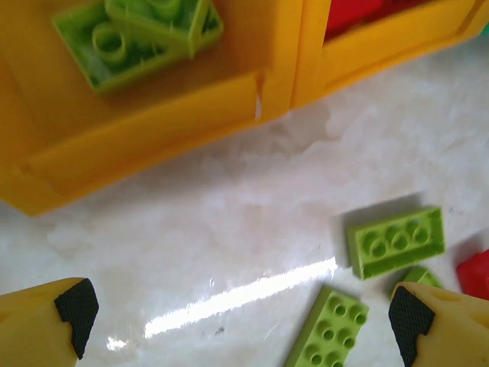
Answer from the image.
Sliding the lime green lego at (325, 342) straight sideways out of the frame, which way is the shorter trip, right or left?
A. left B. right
B. right
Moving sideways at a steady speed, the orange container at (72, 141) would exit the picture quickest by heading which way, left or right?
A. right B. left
B. left
